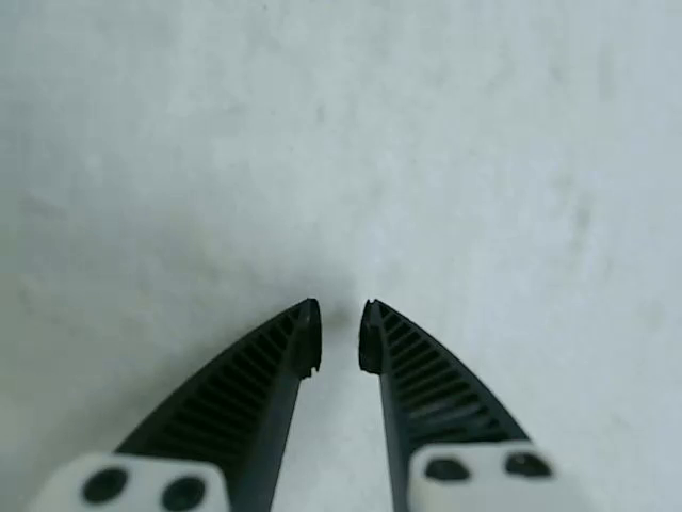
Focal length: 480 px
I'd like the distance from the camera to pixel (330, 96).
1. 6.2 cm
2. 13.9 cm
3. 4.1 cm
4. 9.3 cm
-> 2
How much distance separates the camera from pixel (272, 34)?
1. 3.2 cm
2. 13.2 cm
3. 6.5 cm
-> 2
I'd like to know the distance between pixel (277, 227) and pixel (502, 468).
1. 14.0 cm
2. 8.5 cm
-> 2
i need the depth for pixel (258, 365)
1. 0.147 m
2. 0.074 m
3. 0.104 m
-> 3
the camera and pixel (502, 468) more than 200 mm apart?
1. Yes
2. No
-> 2
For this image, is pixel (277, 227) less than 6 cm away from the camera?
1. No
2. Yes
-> 1
